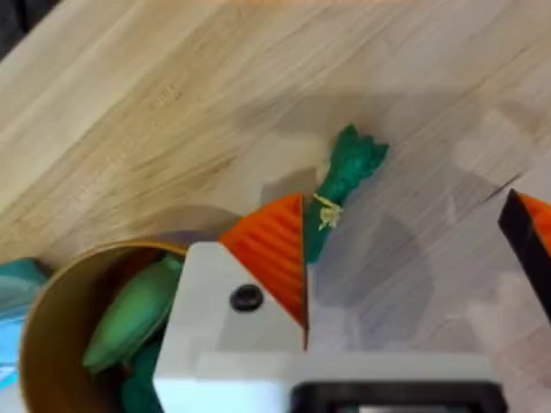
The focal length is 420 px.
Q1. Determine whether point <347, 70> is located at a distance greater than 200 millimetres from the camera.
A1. yep

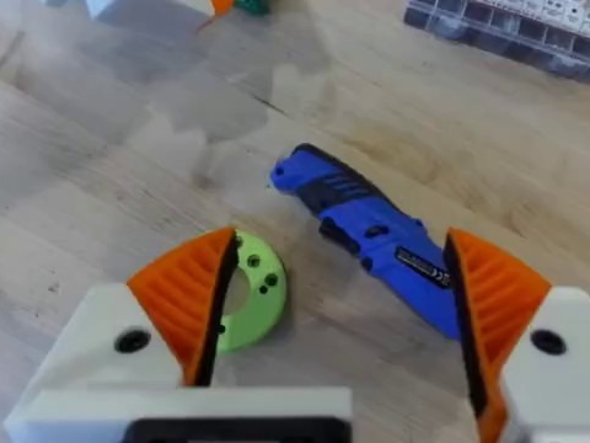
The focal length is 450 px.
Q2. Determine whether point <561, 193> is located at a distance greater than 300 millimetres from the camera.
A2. yep

